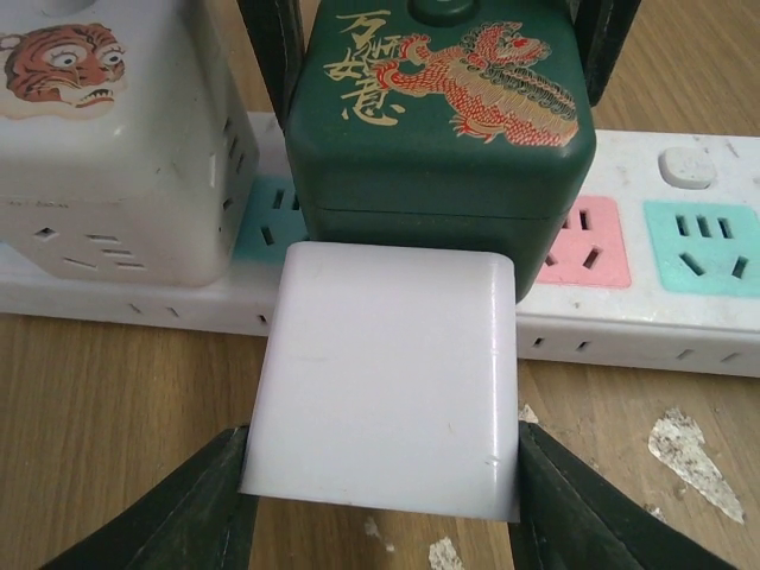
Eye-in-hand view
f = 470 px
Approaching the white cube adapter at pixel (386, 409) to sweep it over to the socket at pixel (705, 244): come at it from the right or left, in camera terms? left
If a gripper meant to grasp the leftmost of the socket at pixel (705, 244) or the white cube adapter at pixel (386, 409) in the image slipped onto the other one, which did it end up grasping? the socket
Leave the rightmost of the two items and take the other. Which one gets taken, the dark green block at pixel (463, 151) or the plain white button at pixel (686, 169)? the dark green block
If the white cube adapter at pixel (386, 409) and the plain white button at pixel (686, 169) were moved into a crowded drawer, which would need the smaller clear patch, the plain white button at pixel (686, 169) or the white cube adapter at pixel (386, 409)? the plain white button
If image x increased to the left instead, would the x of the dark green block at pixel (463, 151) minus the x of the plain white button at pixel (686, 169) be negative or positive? positive
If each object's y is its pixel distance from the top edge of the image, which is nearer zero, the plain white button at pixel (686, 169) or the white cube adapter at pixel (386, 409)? the plain white button
